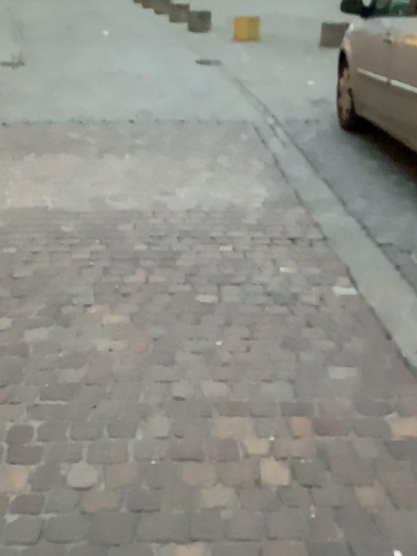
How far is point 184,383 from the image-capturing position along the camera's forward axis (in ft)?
8.54

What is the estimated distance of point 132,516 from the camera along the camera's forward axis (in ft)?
6.44

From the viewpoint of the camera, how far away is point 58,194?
4.64 m

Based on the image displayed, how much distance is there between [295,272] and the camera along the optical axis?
11.7ft

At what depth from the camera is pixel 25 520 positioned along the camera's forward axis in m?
1.94

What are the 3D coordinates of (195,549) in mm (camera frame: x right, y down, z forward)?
(-30, 646, 1862)

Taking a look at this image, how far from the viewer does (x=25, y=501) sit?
6.59 ft

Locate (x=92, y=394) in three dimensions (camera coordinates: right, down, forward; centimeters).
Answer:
(-38, 38, 252)

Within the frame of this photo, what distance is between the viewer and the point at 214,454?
223 centimetres

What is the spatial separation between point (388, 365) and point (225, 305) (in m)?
0.72

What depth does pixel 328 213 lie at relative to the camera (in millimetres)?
4401

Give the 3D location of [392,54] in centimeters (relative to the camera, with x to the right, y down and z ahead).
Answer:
(112, -137, 476)

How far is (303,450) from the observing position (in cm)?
227

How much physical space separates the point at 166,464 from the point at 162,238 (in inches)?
74.8
